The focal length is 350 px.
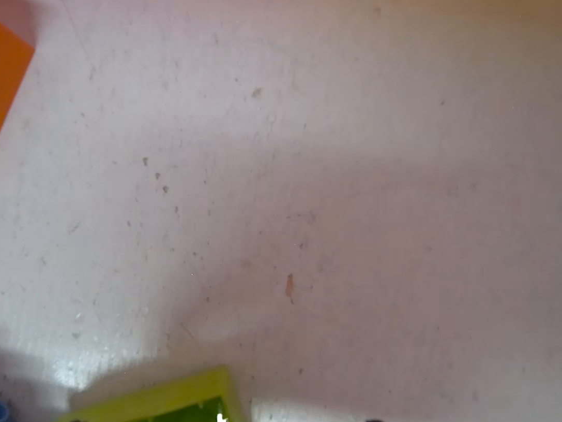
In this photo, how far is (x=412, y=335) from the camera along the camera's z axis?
12.5cm

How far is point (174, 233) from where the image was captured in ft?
0.383

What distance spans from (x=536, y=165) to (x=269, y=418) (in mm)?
118

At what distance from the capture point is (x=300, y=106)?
12.1cm

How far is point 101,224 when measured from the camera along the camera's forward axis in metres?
0.114

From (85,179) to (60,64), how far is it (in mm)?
38

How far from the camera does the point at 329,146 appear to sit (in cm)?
12.2

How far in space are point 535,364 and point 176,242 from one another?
0.417ft

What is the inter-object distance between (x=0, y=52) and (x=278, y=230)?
0.102m

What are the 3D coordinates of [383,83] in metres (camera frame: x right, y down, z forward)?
(0.032, -0.038, 0.124)

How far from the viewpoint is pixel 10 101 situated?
10.9 cm

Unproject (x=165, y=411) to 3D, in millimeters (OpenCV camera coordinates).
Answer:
(-37, 60, 102)

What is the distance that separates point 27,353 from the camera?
11.1 cm

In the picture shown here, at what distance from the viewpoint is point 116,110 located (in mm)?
115

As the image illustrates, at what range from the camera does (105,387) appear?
11.5cm

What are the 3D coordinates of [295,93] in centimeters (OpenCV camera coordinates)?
(0.4, -3.6, 12.1)

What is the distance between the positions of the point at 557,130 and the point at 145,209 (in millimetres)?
136

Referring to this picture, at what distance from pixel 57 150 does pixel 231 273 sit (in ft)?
0.240
